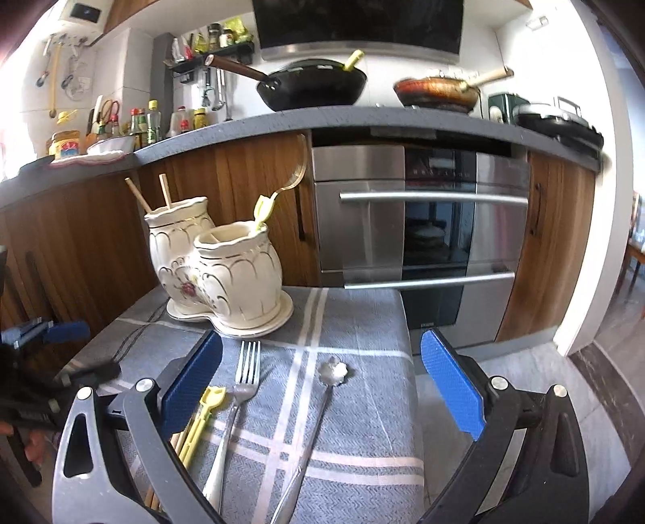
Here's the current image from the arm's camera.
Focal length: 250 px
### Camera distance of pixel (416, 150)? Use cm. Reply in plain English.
Somewhere near 47.4 cm.

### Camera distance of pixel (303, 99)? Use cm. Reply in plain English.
Somewhere near 60.6 cm.

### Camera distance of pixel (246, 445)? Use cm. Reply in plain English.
Somewhere near 14.5 cm.

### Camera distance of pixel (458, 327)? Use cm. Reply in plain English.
Somewhere near 66.0 cm.

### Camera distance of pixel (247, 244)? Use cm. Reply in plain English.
Somewhere near 22.2 cm.

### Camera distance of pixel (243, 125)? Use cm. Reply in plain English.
Somewhere near 43.9 cm.

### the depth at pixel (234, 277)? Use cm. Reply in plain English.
Close to 22.1 cm.

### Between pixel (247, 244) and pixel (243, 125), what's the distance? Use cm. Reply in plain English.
Close to 35.6 cm.

